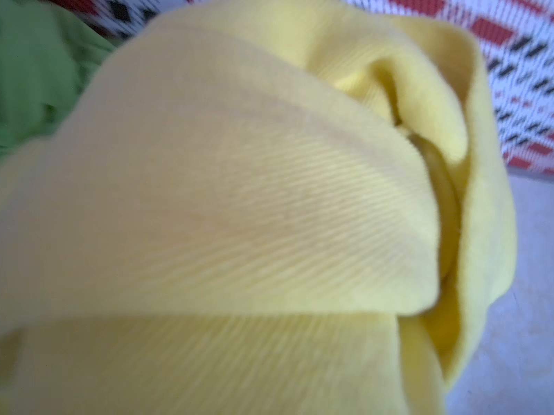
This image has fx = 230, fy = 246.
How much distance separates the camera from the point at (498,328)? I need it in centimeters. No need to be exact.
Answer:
35 cm
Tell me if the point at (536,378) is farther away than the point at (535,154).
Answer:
no
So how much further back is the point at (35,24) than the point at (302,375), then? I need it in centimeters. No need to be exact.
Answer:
13 cm
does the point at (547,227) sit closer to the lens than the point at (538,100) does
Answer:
no
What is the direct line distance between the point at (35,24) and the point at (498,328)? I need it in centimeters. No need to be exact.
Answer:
63 cm
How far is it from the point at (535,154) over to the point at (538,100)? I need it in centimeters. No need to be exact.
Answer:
19 cm
